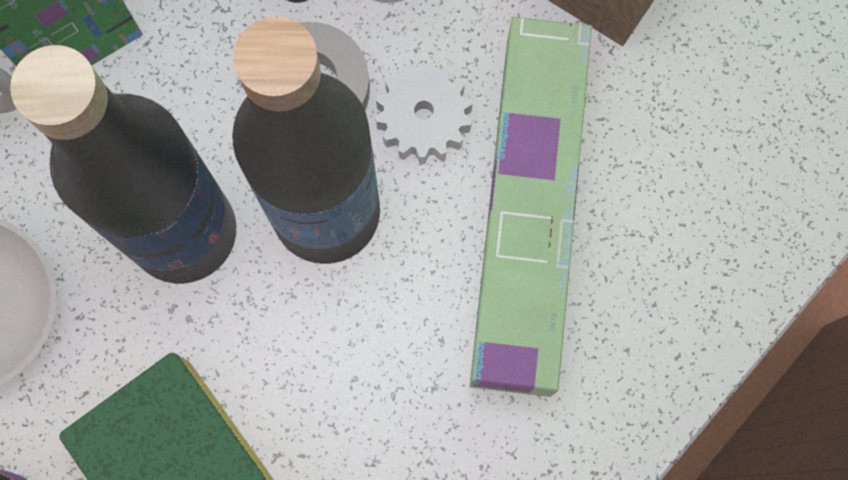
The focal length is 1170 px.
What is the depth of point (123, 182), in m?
0.48
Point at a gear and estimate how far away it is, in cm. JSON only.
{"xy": [416, 99], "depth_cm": 64.4}
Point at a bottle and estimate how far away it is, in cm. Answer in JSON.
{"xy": [304, 145], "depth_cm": 47.1}
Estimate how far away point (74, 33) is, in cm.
62.0
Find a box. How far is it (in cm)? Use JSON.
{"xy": [532, 209], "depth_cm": 60.6}
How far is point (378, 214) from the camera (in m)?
0.63
